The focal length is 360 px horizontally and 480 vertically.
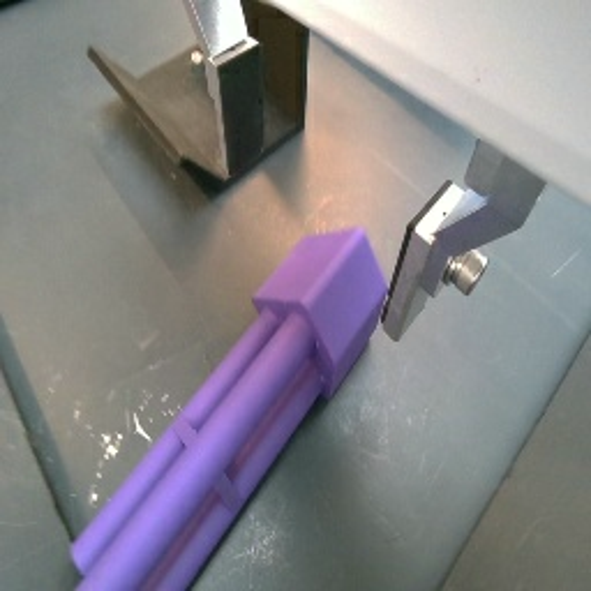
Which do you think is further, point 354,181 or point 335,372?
point 354,181

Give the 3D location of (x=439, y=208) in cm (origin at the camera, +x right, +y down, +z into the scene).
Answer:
(4.5, -2.0, 10.8)

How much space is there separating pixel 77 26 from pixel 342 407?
360 mm

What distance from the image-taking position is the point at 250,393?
0.470 ft

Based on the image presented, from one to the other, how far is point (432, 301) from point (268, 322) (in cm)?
10.3

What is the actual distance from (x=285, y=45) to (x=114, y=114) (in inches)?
5.60

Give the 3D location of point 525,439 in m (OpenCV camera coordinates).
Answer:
(0.119, 0.054, 0.180)

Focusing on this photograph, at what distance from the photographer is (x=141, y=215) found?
0.24 metres

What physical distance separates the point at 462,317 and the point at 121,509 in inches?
7.44

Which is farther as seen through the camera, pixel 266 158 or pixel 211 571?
pixel 266 158

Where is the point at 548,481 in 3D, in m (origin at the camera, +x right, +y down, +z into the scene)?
(0.111, 0.059, 0.153)

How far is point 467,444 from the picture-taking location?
17.8cm

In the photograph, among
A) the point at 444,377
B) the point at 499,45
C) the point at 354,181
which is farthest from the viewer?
the point at 354,181

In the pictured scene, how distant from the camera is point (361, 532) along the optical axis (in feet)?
0.53

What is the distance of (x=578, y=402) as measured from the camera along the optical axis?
6.74 inches

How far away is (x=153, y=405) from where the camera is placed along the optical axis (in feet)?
0.61

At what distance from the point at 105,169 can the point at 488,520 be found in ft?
0.92

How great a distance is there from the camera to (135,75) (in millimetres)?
306

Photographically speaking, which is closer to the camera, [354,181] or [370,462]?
[370,462]

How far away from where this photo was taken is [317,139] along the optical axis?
0.27 m

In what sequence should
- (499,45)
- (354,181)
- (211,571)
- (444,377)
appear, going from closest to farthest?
(499,45) < (211,571) < (444,377) < (354,181)

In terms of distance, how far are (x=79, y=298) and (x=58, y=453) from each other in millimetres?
69

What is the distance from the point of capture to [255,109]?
153mm
